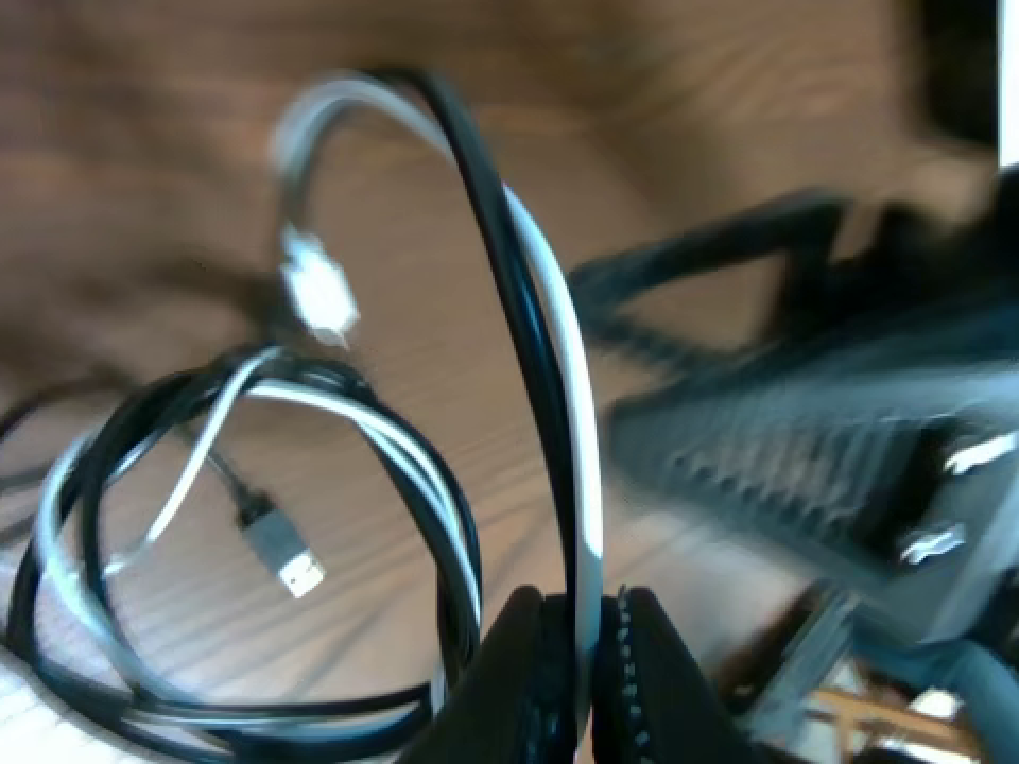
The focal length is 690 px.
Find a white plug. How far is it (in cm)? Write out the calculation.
Location: (315, 276)
Edge pixels: (294, 230), (340, 344)
Size in the image = sqrt((340 - 294)^2 + (344 - 230)^2) = 123 px
Physical size: about 4.7 cm
Depth = focal length * physical size / size in the image = 690 * 4.7 / 123 = 26.4 cm
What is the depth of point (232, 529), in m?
0.249
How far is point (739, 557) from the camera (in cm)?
51.1
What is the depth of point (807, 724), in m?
0.529
